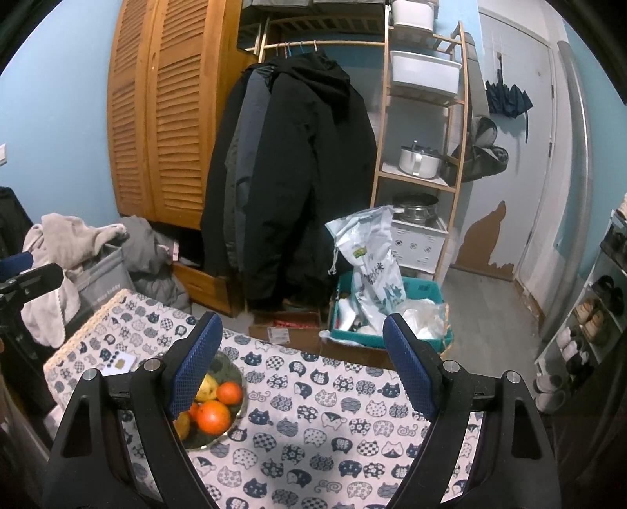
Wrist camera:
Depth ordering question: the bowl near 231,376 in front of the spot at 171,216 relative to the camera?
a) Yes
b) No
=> a
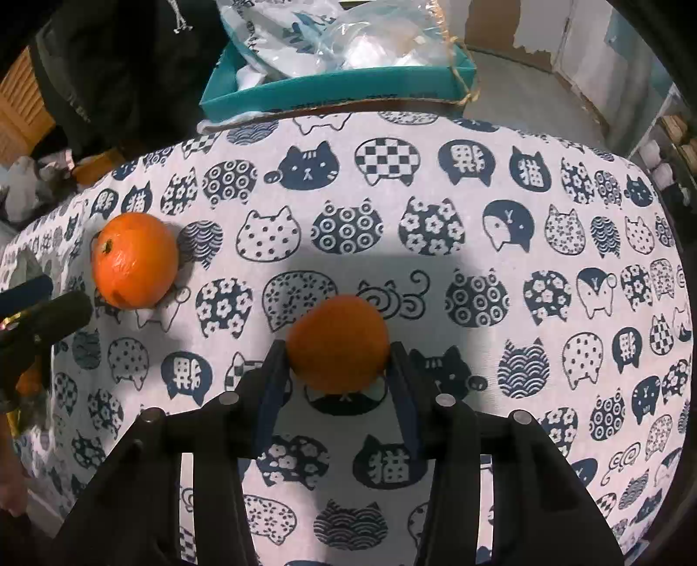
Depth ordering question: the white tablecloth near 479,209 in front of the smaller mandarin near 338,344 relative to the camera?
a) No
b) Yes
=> a
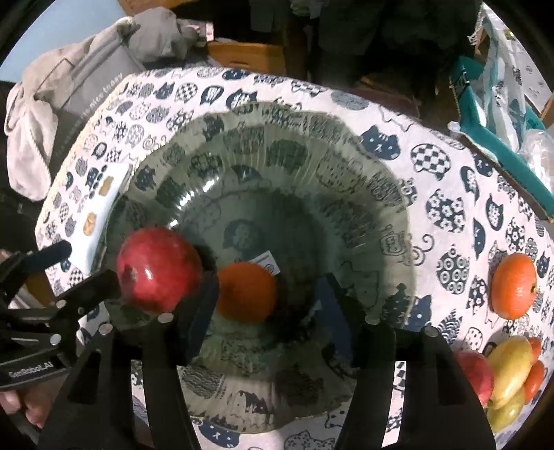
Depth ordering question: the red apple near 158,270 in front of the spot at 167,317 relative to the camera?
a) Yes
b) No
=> b
